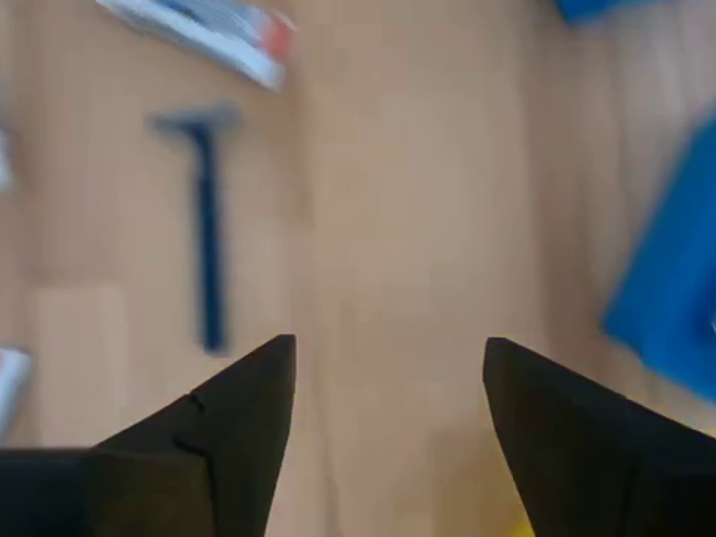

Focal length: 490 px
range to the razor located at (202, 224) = 23 centimeters.
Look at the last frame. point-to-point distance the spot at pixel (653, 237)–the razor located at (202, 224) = 22 centimeters.
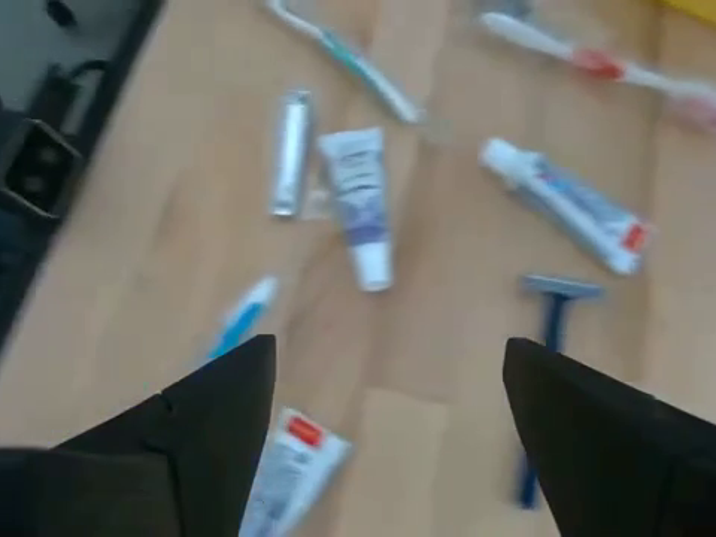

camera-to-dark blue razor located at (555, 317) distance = 25 centimeters.
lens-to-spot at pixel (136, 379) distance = 26 centimeters.
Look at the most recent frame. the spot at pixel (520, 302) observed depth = 26 centimeters.
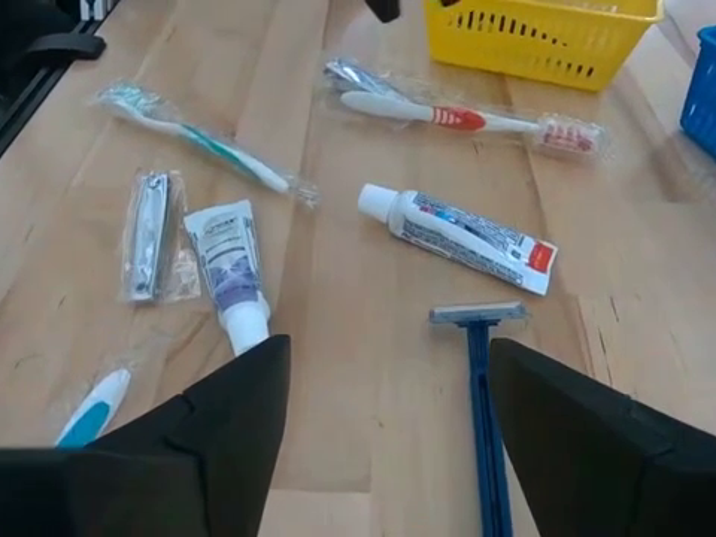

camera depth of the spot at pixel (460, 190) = 28 centimeters.
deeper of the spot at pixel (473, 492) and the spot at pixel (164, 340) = The spot at pixel (164, 340).
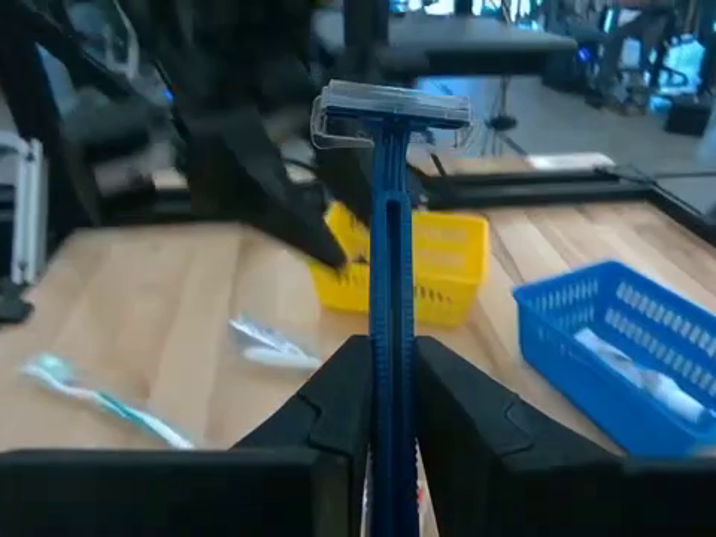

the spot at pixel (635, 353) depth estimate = 39 centimeters.
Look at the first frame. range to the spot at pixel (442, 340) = 24 centimeters.
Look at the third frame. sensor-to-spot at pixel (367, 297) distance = 23 centimeters.
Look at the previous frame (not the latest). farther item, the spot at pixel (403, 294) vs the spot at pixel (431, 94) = The spot at pixel (431, 94).
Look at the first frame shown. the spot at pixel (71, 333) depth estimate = 23 centimeters.
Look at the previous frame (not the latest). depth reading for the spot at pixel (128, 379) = 20 centimeters.
